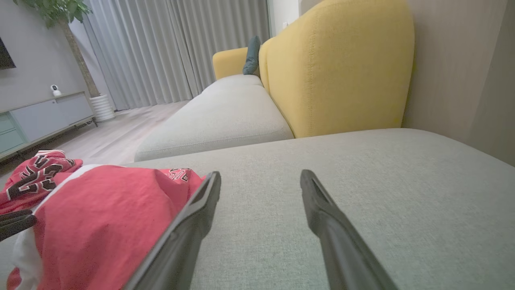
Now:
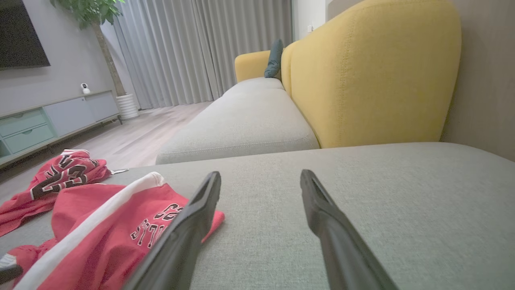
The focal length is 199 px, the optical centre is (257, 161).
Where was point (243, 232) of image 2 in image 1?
[216, 212]
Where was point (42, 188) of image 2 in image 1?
[19, 188]
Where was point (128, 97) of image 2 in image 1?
[103, 98]
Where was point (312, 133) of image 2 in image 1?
[286, 125]
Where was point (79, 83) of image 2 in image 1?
[49, 86]
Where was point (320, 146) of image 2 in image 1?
[294, 136]
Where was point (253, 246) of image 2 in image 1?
[224, 222]
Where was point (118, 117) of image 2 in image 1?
[93, 119]
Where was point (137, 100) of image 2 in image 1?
[112, 101]
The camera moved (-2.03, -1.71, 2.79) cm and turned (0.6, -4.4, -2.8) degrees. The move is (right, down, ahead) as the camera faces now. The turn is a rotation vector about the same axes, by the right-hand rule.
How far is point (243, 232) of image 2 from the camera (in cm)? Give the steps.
In image 1: (216, 212)
Lens distortion: small
Without the rotation = (216, 212) rotated by (-0.6, 4.4, 2.8) degrees = (229, 212)
Parallax in y = 212 - 232 = -20 px
Pixels from centre = 212 - 161 = 51 px
Depth = (focal length * move down - pixels from centre * move ahead) / parallax = (199 * (-1.71) - 51 * 2.79) / (-20) = (-340.29 - 142.29) / (-20) = -482.58 / (-20) = 24.1 cm
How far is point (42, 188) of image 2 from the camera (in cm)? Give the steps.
In image 1: (19, 188)
Lens distortion: too large to triangulate
Depth ≈ 33.6 cm
